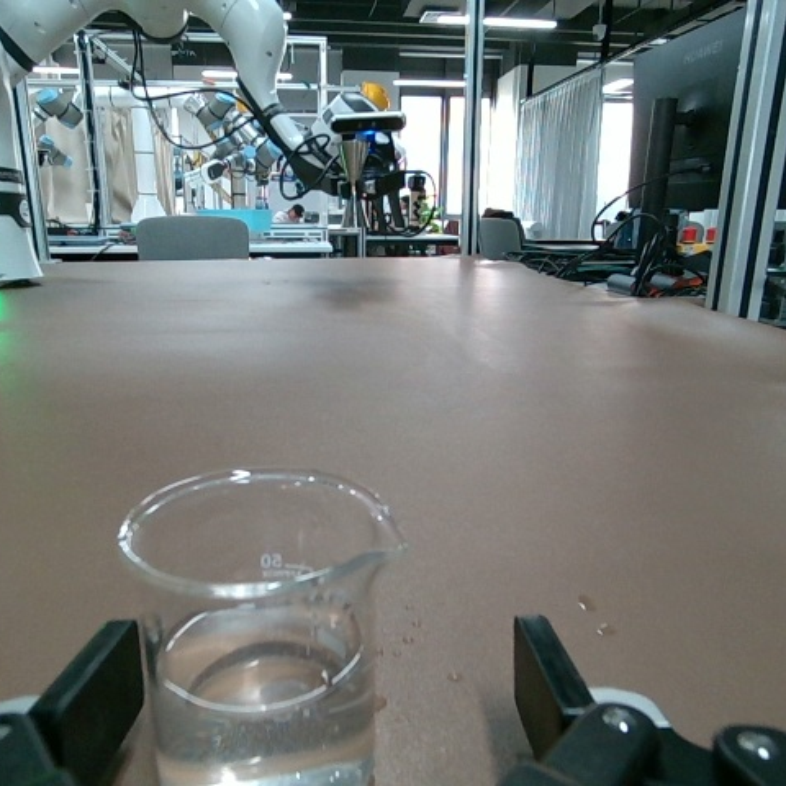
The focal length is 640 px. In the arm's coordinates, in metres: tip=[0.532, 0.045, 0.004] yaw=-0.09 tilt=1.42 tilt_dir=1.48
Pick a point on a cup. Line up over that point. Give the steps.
Cup: at (257, 564)
Going straight down, the gripper lands at: (330, 669)
Error right in the image ≈ -0.028 m
Error up in the image ≈ 0.057 m
Image right, in the arm's axes = (cos(yaw), sin(yaw)) = (cos(-0.09), sin(-0.09)) = (0.996, -0.090)
Image up, in the arm's axes = (-sin(yaw), cos(yaw)) = (0.090, 0.996)
Move = error right × image right + error up × image up = -0.028 × (0.996, -0.090) + 0.057 × (0.090, 0.996) = (-0.023, 0.059) m
New position = tip + move = (0.532, 0.045) + (-0.023, 0.059) = (0.509, 0.104) m
Length of the move = √((-0.023)² + 0.059²) = 0.063 m
Lined up to begin with (within 0.02 m)? 0.063 ≥ 0.02, so no
